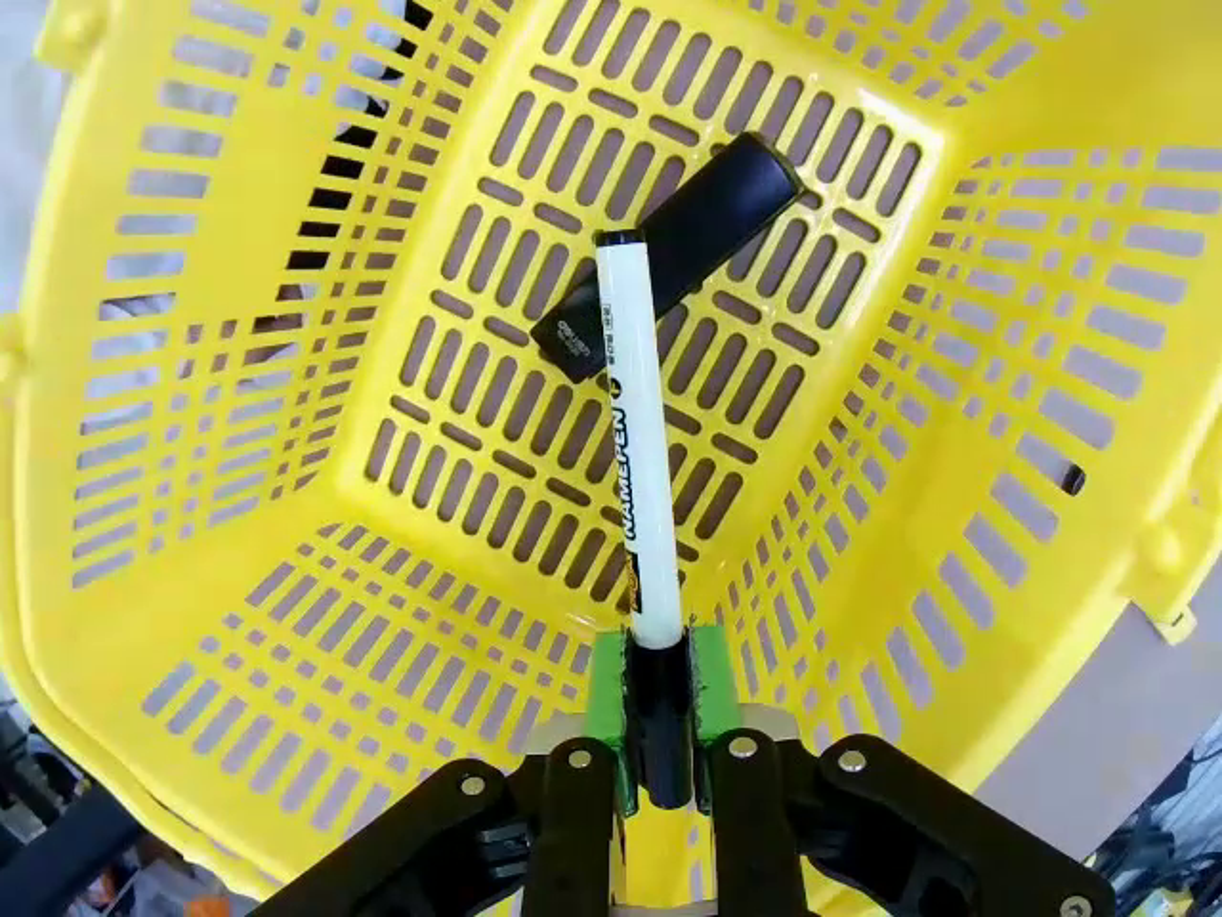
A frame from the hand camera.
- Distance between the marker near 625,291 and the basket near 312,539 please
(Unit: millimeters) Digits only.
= 230
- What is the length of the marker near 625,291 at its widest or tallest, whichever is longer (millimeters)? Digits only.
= 85
